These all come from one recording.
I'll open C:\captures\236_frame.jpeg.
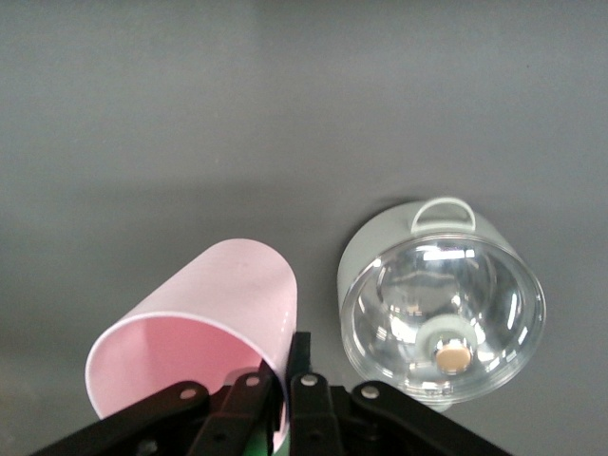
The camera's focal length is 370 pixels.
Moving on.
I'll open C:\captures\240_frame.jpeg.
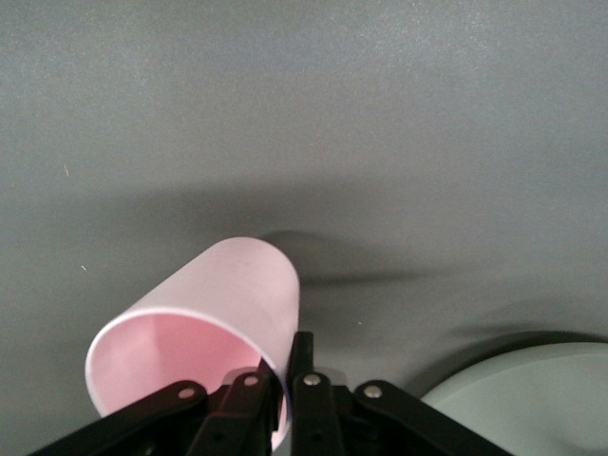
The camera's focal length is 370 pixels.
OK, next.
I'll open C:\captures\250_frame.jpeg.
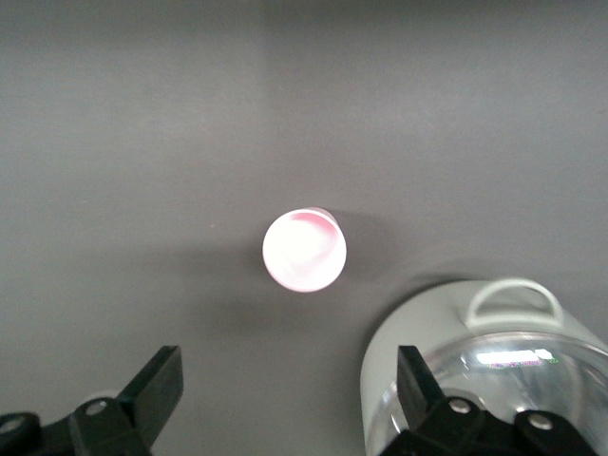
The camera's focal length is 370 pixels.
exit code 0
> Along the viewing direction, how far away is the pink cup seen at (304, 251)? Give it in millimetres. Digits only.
394
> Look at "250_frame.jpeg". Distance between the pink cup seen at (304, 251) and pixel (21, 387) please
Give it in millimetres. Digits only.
453
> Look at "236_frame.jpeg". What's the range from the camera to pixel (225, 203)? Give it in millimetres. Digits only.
546
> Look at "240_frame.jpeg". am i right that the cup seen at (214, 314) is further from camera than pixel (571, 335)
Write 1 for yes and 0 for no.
0
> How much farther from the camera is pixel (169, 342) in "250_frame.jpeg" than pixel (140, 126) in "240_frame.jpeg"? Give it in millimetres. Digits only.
261
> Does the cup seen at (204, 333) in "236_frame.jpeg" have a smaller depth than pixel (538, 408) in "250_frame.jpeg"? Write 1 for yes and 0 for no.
1
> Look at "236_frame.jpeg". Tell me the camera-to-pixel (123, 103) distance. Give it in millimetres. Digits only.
504
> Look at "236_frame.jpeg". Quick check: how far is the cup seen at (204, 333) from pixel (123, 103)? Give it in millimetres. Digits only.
431
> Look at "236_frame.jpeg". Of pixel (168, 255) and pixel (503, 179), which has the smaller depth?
pixel (503, 179)
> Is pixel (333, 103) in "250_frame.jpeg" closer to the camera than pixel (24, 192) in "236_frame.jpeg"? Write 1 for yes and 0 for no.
1
